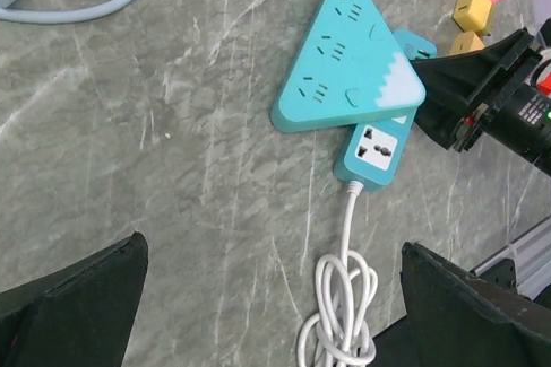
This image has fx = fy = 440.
How far is the teal triangular socket near (349, 59) displaced sideways from the gripper fingers?
52 millimetres right

Estimate depth: the teal triangular socket near (349, 59).
Approximately 374 millimetres

After a 90 millimetres push forward along its pointing axis, is the end effector still shy of the blue rectangular socket strip near (378, 149)? Answer yes or no.
Yes

Tell me the sideways distance I'd have to cover to line up with the blue rectangular socket strip near (378, 149).
83 millimetres right

